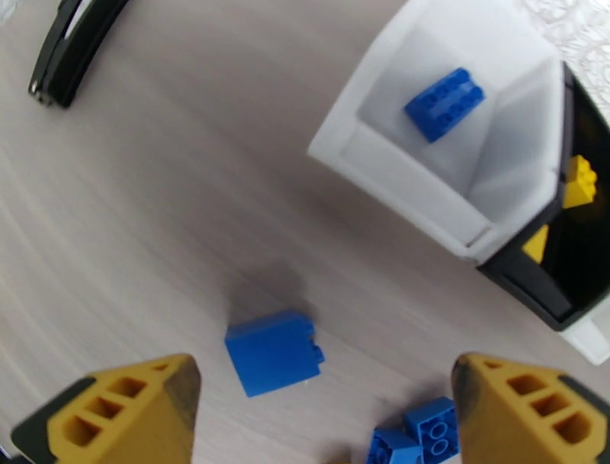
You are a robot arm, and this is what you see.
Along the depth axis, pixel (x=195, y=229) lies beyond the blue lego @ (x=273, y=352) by 1in.
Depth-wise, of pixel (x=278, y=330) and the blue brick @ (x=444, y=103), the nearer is pixel (x=278, y=330).
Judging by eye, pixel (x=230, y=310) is 7in from the camera.
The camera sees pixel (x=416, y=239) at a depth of 8in.
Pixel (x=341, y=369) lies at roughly 7in from the camera.
